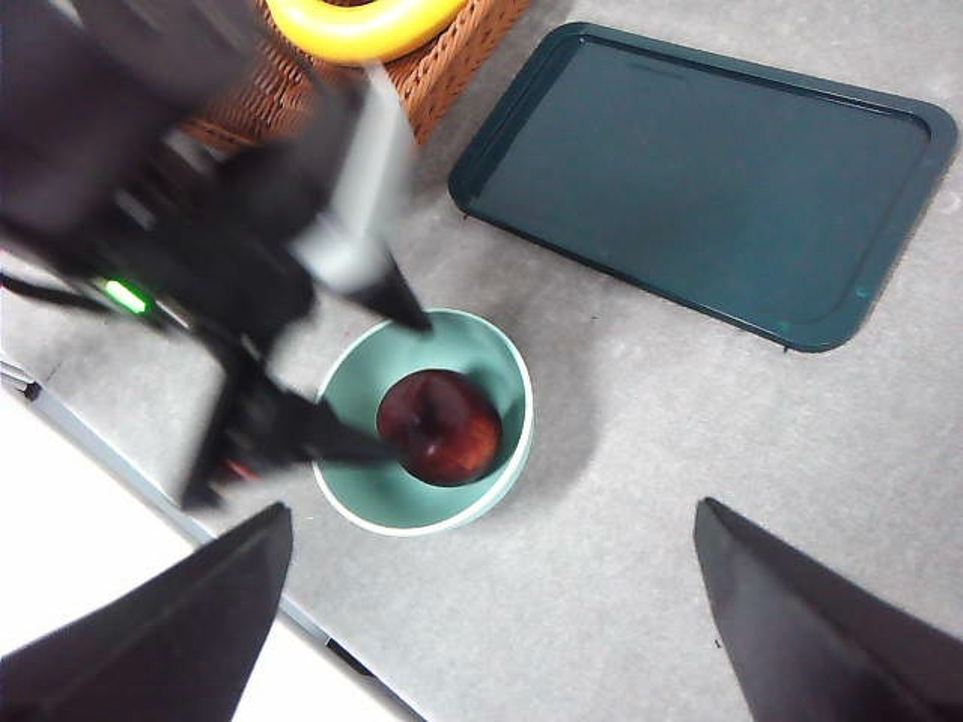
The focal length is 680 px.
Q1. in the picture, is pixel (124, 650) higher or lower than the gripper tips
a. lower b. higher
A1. a

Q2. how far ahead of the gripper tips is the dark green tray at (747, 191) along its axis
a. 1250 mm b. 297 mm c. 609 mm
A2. b

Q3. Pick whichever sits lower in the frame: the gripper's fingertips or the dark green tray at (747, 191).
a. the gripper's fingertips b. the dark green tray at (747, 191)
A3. a

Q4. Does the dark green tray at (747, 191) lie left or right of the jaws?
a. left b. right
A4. b

